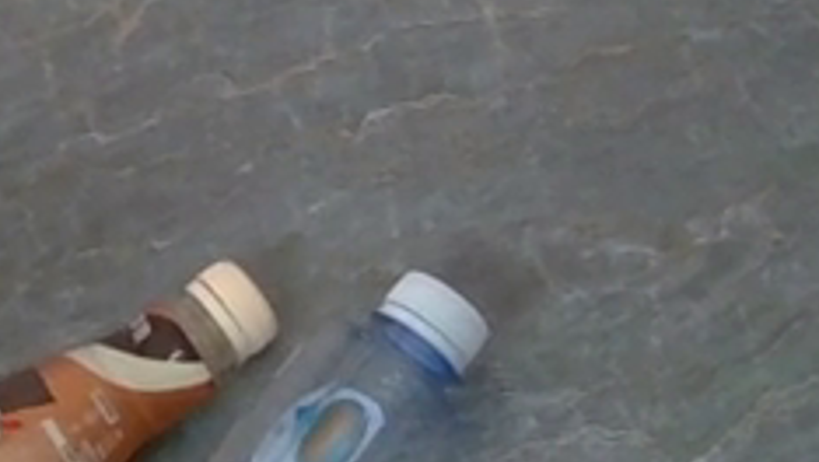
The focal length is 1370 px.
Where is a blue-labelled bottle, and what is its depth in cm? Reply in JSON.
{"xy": [334, 453], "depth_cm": 42.2}
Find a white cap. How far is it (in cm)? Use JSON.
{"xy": [428, 306], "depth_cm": 41.1}
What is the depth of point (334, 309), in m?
0.475
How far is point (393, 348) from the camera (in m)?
0.411
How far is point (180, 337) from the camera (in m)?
0.447
